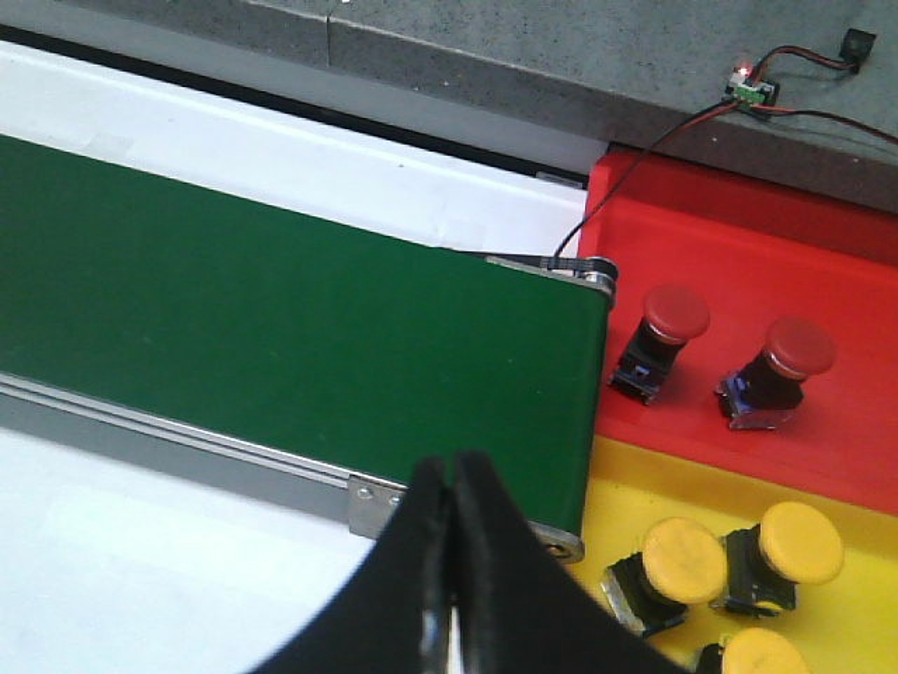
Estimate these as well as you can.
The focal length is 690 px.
1. How far left or right of the fingertips is the yellow tray near (843, 624), in inches?
Right by 8.2 inches.
2. Up or down in the image to point at the large-looking yellow round button near (684, 560)?
Down.
3. Before grasping, in my camera's picture, do I need to go up or down to point straight at the yellow tray near (843, 624)?
Down.
4. Going 6.5 inches along the direction the fingers point: short of the red button near (675, 309) still? Return a boolean.
True
5. how far in front of the tool tip is the yellow tray near (843, 624), along the approach
[inches]
7.7 inches.
6. Estimate the camera's range to the large-looking yellow round button near (684, 560). [inches]
12.0 inches.
7. Sideways move to line up with the red button near (675, 309), please. [inches]
Right by 4.9 inches.
8. Horizontal alignment with the large-looking yellow round button near (684, 560) requires moving which way, left or right?
Right.
